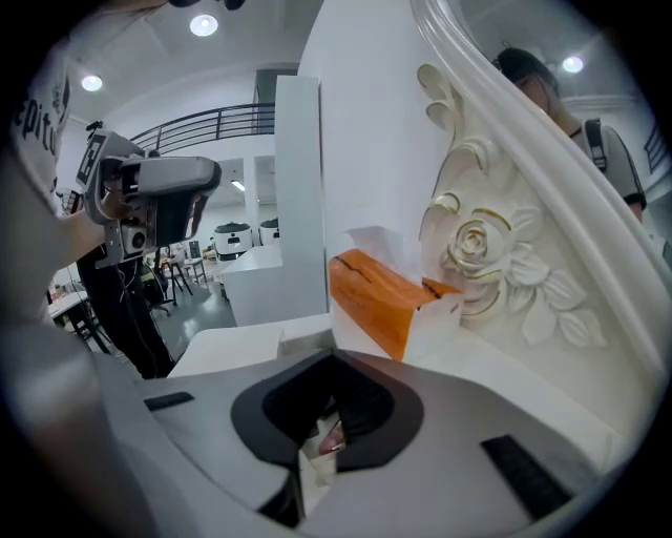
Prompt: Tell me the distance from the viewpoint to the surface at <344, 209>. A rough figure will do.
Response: About 53 centimetres from the camera.

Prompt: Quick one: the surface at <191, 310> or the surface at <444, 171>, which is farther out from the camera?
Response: Farther: the surface at <191, 310>

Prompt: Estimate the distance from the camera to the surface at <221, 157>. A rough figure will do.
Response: Roughly 226 centimetres.

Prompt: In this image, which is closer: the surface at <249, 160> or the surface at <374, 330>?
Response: The surface at <374, 330>, by the look of it.

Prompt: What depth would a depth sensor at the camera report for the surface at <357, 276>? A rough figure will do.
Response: 17 centimetres or so.

